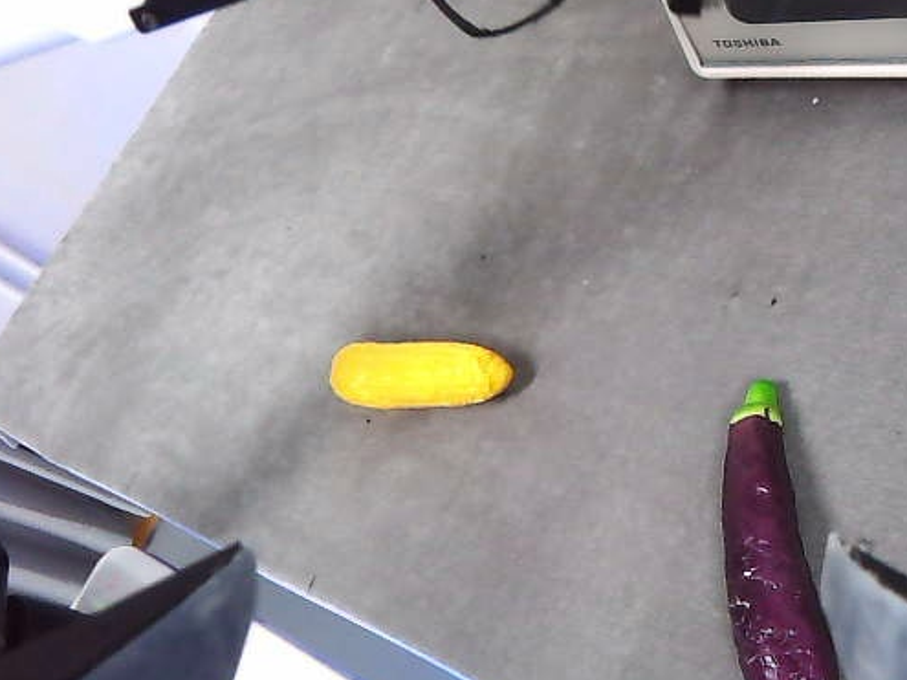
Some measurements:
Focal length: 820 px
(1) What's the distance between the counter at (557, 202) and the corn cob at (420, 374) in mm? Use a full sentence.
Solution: As the crow flies, the counter at (557, 202) to the corn cob at (420, 374) is 159 millimetres.
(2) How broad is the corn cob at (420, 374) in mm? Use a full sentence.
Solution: The width across the corn cob at (420, 374) works out to 41 millimetres.
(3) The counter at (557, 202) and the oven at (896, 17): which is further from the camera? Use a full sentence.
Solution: Between the counter at (557, 202) and the oven at (896, 17), the one lying at greater depth is the counter.
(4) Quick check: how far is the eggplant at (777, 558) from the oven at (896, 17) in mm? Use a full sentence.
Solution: The 3D distance between the eggplant at (777, 558) and the oven at (896, 17) comes to 280 millimetres.
